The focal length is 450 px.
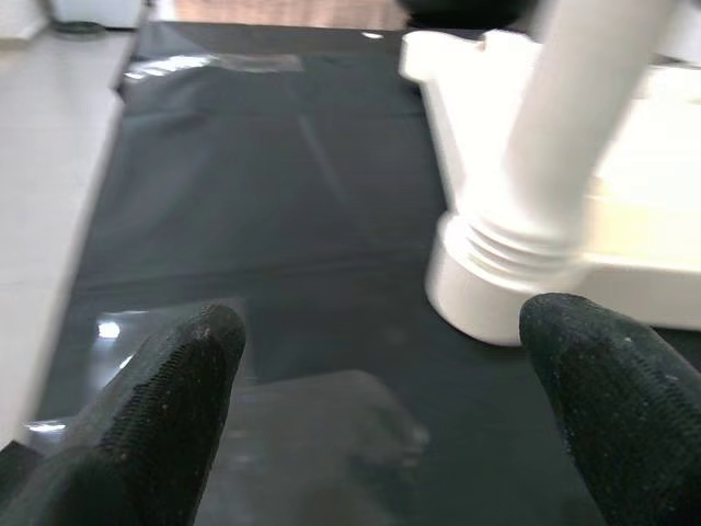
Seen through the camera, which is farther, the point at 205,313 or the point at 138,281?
the point at 138,281

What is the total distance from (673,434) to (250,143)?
1.105 ft

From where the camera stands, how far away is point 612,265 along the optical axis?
0.192 m

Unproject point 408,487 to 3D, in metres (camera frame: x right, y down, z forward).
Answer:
(0.017, 0.076, 0.150)

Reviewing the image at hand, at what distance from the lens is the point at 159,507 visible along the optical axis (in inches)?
2.50

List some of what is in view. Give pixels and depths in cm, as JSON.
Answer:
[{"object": "leg", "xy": [514, 247], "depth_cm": 16.5}, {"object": "plastic bag", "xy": [329, 438], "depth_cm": 16.3}]

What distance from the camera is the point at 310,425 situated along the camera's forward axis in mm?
167

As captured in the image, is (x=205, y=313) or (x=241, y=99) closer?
(x=205, y=313)

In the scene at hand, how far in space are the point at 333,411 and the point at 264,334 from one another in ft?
0.163

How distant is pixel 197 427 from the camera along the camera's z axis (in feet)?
0.249

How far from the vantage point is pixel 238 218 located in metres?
0.269

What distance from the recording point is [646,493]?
0.064 m

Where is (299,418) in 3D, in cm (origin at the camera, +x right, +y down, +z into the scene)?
(-2.2, 5.9, 16.9)

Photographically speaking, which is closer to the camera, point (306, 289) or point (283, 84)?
point (306, 289)

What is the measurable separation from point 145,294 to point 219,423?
0.498 feet

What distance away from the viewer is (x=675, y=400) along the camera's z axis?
0.203 ft

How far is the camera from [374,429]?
167 millimetres
